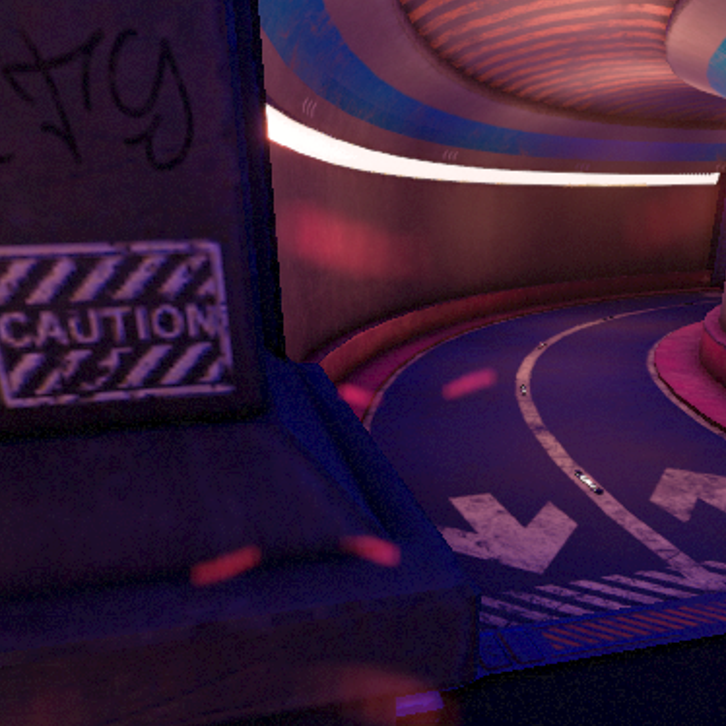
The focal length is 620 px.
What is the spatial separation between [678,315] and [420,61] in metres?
23.0

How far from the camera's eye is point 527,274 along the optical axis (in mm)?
43764

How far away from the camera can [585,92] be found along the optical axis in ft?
119

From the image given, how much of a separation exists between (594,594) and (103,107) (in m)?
9.29

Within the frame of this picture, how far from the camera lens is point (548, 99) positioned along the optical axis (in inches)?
1437

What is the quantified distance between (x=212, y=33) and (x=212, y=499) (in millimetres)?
1696

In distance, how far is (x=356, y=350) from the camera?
25780 mm

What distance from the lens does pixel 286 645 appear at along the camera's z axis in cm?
213

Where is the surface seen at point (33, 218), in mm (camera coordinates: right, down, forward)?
(-1201, -505, 2389)

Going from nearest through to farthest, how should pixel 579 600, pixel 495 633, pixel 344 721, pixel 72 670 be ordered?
1. pixel 72 670
2. pixel 344 721
3. pixel 495 633
4. pixel 579 600

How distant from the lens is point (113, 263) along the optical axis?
2.47m

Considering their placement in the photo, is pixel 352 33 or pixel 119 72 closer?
pixel 119 72

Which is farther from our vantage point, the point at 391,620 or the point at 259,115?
the point at 259,115

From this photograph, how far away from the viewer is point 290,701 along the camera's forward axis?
218 cm

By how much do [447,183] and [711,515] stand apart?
2718 cm

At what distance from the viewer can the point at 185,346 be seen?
101 inches

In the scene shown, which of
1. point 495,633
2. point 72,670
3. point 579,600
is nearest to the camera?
point 72,670

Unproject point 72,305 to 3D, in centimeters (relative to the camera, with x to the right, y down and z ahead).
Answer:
(-112, -20, 246)

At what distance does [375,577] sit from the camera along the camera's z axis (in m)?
2.28

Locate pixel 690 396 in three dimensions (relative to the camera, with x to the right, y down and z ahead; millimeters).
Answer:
(10305, 1191, 19599)

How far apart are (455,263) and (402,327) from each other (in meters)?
8.09

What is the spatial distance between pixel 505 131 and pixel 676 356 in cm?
1762

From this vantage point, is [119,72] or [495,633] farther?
[495,633]
